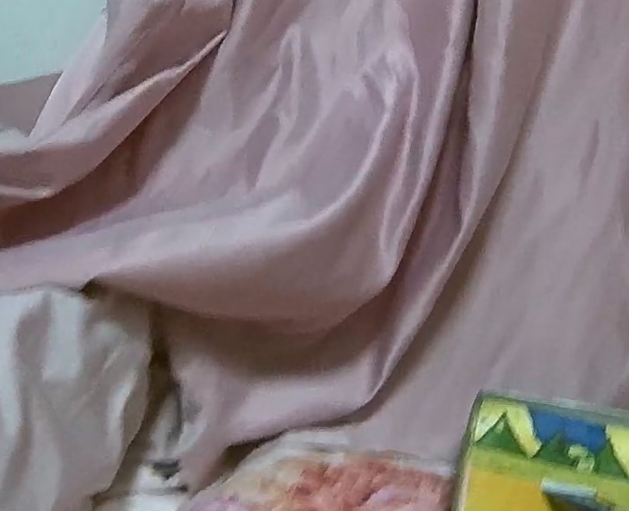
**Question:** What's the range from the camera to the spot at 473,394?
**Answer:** 24.1 inches

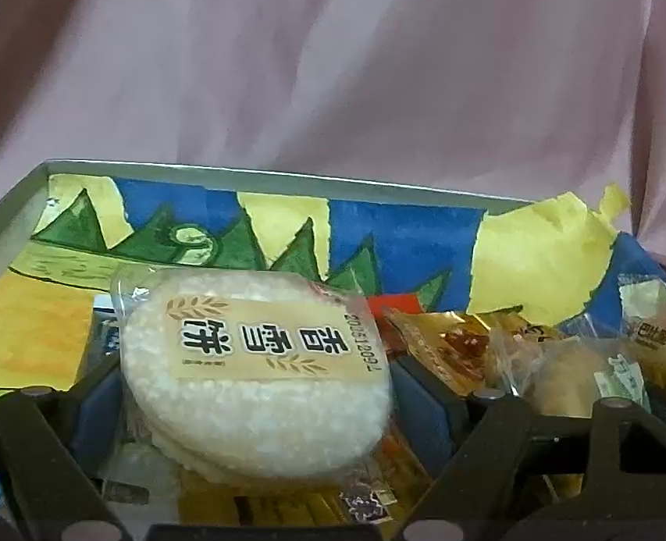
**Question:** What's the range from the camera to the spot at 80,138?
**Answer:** 15.7 inches

